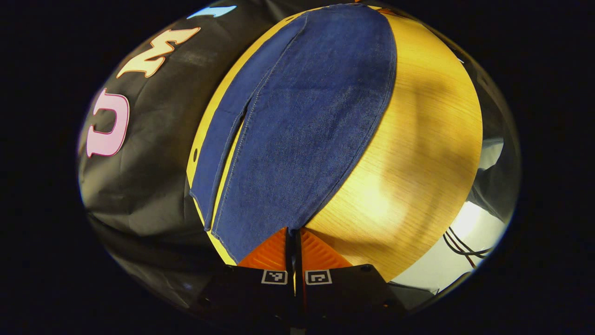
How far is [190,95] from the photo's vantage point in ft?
1.260

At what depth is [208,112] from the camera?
445mm

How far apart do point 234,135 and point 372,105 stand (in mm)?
222

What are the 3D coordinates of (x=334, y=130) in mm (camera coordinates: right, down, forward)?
(31, -38, 117)

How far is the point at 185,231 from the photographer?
555 mm

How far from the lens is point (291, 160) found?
142 mm

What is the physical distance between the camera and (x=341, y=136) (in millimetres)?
112

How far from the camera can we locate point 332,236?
0.108 meters

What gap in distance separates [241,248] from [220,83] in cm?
63.6

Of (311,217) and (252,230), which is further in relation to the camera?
(252,230)

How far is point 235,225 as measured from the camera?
0.655ft

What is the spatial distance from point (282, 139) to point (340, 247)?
0.128 m

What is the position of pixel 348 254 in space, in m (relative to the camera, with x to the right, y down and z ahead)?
(0.041, 0.076, 0.096)

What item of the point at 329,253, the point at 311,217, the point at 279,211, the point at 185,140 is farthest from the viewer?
the point at 185,140

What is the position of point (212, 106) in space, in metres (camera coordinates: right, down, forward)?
(-0.302, -0.260, 0.424)

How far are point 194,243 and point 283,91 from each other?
0.785 meters

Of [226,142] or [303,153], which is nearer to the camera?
[303,153]

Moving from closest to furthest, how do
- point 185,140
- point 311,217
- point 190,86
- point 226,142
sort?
1. point 311,217
2. point 226,142
3. point 190,86
4. point 185,140

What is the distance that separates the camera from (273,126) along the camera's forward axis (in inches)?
6.41

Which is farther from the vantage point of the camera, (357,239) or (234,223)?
(234,223)

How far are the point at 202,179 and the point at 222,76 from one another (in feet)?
1.560

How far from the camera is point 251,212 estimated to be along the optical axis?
0.577 feet

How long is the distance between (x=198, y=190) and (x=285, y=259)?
37.6cm
